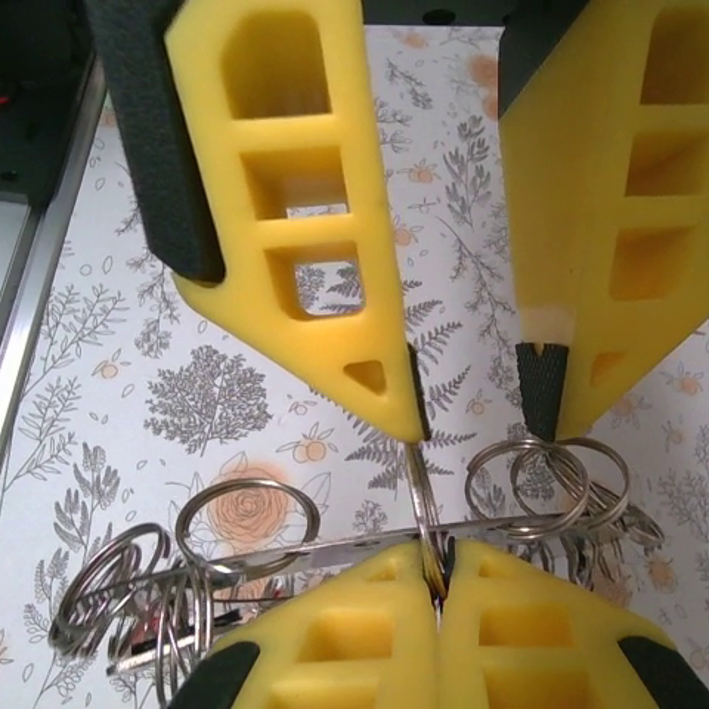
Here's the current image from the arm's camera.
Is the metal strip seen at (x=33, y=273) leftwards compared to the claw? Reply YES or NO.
YES
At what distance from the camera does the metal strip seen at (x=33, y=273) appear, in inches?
12.1
